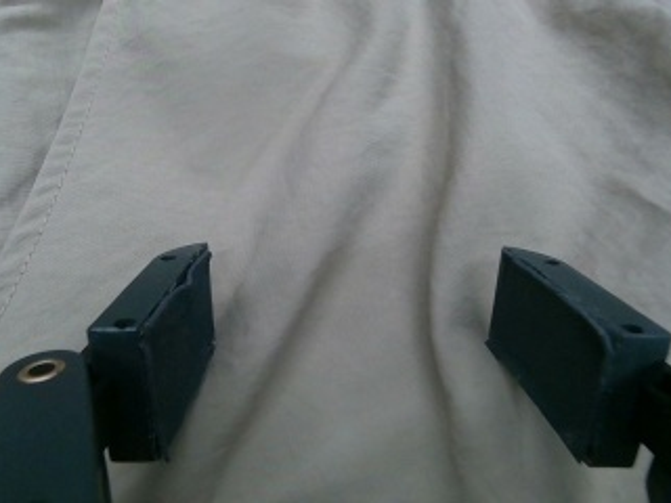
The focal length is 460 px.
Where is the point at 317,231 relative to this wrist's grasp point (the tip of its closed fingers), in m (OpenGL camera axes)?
(-0.008, 0.013, -0.009)

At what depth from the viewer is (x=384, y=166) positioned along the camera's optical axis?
0.441 ft

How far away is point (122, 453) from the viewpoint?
0.224 feet

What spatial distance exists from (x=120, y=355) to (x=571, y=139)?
14.1cm

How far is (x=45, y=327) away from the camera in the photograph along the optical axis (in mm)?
97

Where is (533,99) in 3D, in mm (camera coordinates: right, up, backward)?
(64, 50, -152)

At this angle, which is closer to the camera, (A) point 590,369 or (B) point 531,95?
(A) point 590,369

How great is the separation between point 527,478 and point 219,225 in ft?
0.298

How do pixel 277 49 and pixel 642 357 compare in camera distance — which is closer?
pixel 642 357

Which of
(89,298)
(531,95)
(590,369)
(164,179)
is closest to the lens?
(590,369)

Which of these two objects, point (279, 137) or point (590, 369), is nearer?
point (590, 369)

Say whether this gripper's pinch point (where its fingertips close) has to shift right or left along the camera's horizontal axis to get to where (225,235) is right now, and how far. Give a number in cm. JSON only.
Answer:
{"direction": "left", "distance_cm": 3.2}

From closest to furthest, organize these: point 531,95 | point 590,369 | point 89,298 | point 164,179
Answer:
point 590,369 < point 89,298 < point 164,179 < point 531,95

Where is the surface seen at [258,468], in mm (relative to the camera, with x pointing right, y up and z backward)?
(-14, -40, -82)

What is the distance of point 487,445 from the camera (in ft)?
0.278

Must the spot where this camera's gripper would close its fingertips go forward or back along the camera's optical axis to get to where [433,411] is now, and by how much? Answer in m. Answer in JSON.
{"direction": "back", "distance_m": 0.027}

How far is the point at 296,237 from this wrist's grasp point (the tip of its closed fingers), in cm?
1.9

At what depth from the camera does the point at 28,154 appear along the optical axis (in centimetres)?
13.2

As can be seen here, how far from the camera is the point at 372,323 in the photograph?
0.096m

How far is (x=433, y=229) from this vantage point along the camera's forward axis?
116 millimetres

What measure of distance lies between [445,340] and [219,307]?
0.161ft

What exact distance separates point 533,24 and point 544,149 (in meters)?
0.062

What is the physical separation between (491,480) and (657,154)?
0.117 meters

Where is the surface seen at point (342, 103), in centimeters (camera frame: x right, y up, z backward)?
(0.2, 4.7, -14.6)

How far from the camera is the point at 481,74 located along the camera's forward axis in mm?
154

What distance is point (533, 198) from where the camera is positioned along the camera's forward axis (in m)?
0.119

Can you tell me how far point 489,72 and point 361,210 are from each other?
0.234 feet
